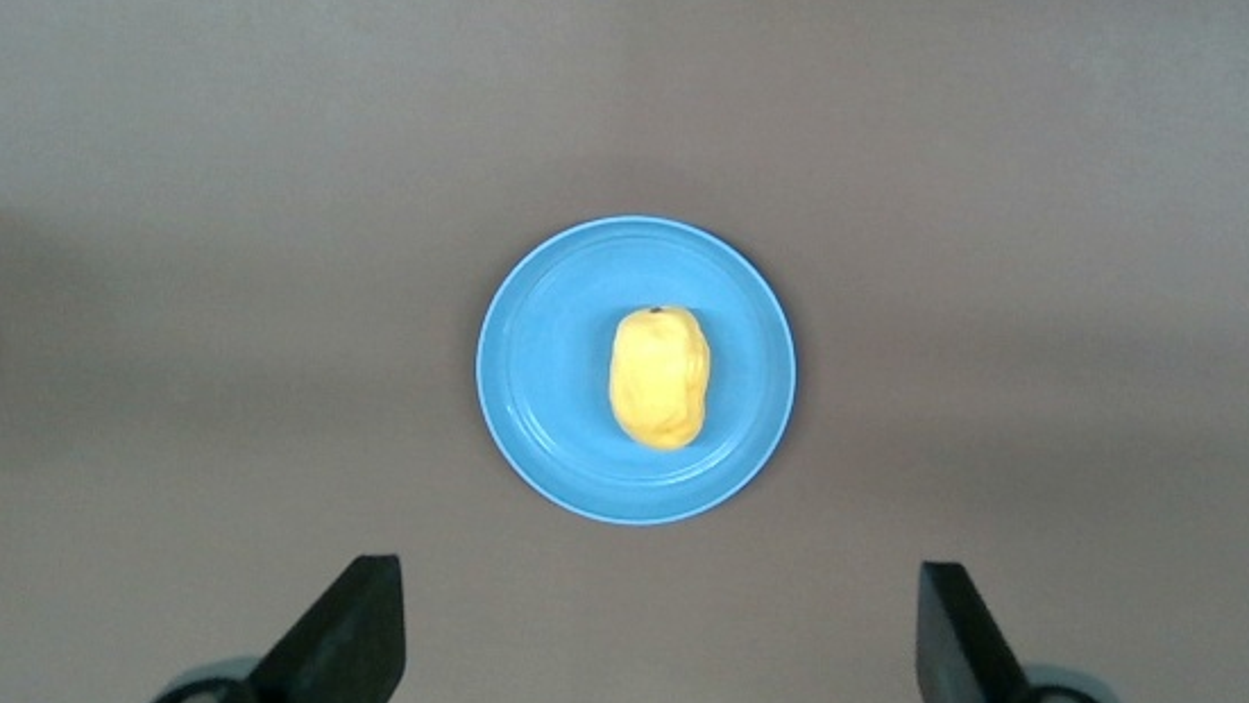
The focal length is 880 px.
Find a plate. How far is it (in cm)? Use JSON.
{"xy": [542, 366], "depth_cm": 56.2}
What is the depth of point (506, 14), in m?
0.537
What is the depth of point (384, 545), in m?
0.588
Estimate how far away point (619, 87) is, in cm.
54.3
